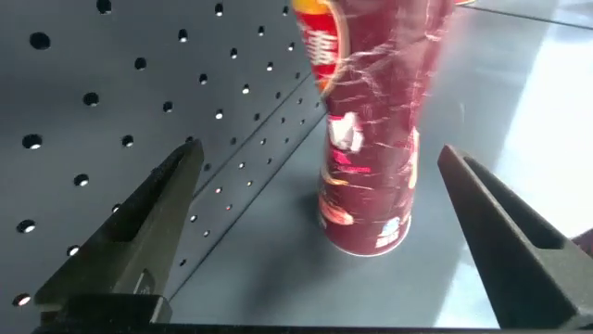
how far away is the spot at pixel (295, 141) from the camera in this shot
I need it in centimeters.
~26.6 centimeters

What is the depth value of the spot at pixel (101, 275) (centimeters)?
~6.9 centimeters

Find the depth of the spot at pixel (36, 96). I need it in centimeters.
~10.0 centimeters

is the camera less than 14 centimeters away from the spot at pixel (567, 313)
Yes

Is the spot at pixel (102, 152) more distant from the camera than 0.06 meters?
Yes

